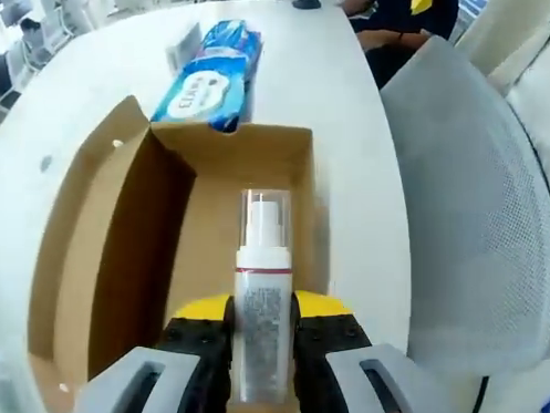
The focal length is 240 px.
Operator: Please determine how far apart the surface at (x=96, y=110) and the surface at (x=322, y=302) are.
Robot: 0.480 m
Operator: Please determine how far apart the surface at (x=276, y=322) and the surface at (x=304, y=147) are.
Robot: 0.147 m
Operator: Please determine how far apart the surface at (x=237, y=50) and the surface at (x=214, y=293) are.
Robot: 0.361 m
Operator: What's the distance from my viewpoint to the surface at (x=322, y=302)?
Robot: 0.097 m
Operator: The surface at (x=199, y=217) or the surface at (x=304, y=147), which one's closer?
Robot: The surface at (x=304, y=147)
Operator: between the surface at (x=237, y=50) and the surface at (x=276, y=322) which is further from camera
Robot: The surface at (x=237, y=50)
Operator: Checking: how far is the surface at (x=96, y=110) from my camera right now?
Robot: 0.322 m
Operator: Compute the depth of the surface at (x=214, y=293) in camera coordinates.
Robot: 0.215 m
